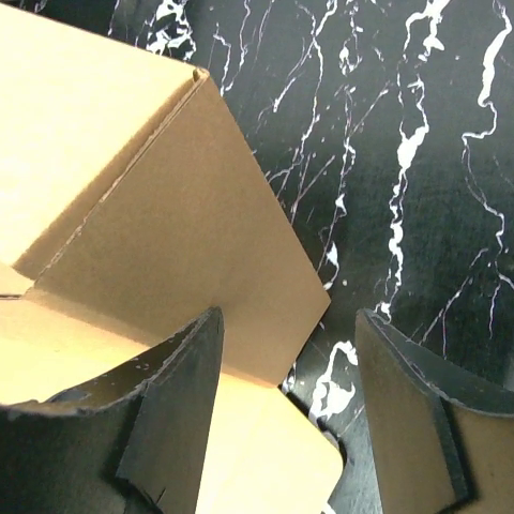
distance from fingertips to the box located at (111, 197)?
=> 3.0 inches away.
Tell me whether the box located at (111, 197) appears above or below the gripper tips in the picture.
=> In the picture, the box located at (111, 197) is above the gripper tips.
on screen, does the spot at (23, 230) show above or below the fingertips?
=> In the photo, the spot at (23, 230) is above the fingertips.
